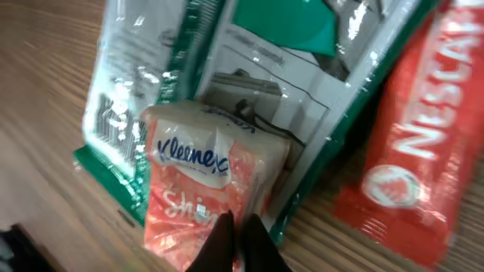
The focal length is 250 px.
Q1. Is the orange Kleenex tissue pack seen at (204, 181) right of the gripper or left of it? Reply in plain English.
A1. The side of the gripper that the orange Kleenex tissue pack seen at (204, 181) is on is the left.

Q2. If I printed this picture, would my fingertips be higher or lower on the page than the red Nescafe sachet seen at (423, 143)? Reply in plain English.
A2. The fingertips are lower in the picture.

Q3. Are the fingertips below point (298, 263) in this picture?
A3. No.

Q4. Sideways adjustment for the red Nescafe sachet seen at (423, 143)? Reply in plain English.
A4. The side offset from the fingertips to the red Nescafe sachet seen at (423, 143) works out to 2.1 in right.

